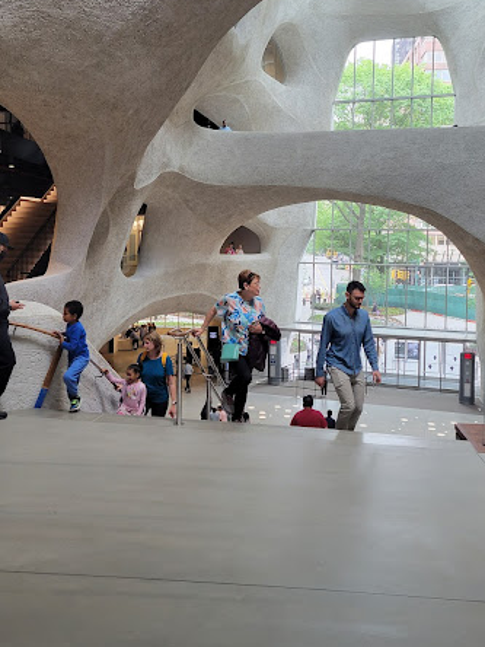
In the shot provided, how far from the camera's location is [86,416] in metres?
5.58

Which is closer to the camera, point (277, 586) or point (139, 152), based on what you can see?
point (277, 586)

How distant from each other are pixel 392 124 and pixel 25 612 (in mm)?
33577

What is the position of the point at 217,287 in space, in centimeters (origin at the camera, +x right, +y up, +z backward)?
(-71, 102, -2078)

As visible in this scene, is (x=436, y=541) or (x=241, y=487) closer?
(x=436, y=541)

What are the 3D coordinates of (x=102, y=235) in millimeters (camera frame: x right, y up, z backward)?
(-2743, 1730, -14178)

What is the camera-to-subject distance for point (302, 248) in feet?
83.1

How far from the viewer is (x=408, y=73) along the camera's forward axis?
3331 cm

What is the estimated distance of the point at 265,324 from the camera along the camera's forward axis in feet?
19.3

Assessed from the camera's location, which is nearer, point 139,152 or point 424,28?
point 139,152

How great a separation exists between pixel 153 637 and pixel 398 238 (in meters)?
31.2

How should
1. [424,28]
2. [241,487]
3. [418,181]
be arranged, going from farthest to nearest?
[424,28]
[418,181]
[241,487]

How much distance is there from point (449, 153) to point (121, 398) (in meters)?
9.93

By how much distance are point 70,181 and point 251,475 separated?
25.7 ft

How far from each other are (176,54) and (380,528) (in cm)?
681

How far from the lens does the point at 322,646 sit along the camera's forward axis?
7.99ft

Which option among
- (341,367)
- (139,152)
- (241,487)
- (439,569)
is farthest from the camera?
(139,152)

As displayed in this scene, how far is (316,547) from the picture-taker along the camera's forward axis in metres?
3.19

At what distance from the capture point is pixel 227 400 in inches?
251

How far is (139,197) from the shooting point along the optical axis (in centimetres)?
1525

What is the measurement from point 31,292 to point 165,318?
2096 centimetres

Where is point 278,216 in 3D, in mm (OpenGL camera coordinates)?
(1211, 3569, -24191)

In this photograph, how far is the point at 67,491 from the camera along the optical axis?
150 inches
